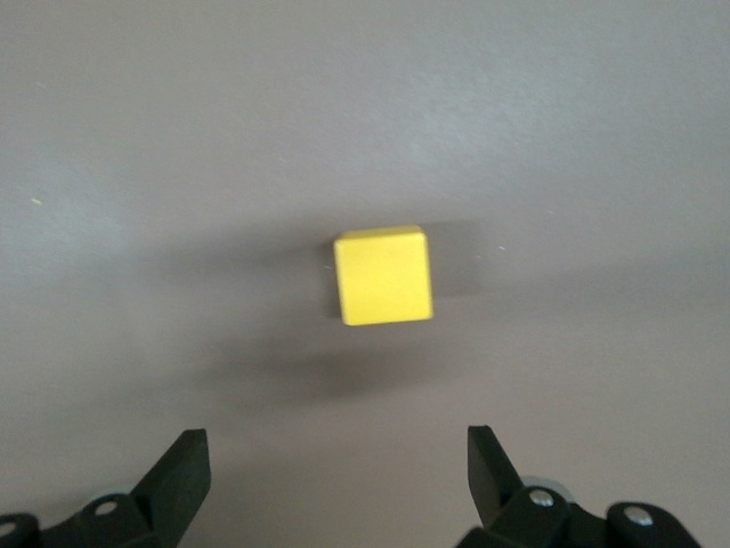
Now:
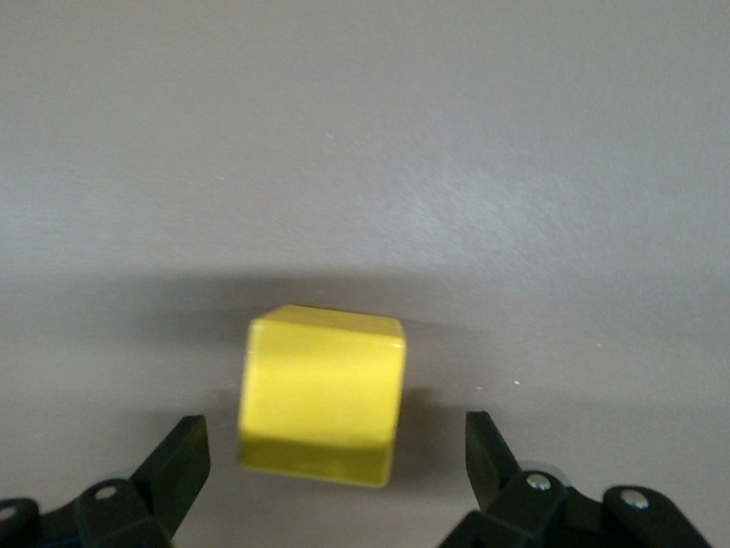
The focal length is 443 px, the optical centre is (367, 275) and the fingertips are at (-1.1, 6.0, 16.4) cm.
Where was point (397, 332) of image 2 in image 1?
[419, 230]
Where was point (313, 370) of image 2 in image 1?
[377, 269]
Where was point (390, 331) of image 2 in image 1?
[415, 230]
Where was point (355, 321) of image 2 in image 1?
[391, 230]
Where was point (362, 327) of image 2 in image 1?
[397, 231]
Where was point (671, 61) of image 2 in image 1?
out of view
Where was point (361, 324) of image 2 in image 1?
[395, 231]
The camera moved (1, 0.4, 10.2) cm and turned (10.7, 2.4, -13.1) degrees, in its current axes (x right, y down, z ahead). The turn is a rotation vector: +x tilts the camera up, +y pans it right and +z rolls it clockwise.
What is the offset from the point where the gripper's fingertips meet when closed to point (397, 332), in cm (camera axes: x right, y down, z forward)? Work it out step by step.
Match in image 1: (419, 230)
Lens distortion: small, but the parallax is too slight for a reliable depth
Estimated depth ~ 15.0 cm
Right of the camera = (x - centre x) * depth / focal length = (397 - 367) * 15.0 / 443 = 1.0 cm
Down from the camera = (y - centre y) * depth / focal length = (332 - 275) * 15.0 / 443 = 1.9 cm
Offset = (right, down, depth) - fingertips = (1.0, 1.9, 15.0) - (-1.1, 6.0, 16.4) = (2.1, -4.1, -1.4) cm
Between the fingers? no
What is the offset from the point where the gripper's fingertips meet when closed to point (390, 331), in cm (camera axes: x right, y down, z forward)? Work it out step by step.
Match in image 1: (415, 230)
Lens distortion: small, but the parallax is too slight for a reliable depth
Estimated depth ~ 14.8 cm
Right of the camera = (x - centre x) * depth / focal length = (390 - 367) * 14.8 / 443 = 0.8 cm
Down from the camera = (y - centre y) * depth / focal length = (331 - 275) * 14.8 / 443 = 1.9 cm
Offset = (right, down, depth) - fingertips = (0.8, 1.9, 14.8) - (-1.1, 6.0, 16.4) = (1.9, -4.1, -1.6) cm
Between the fingers? no
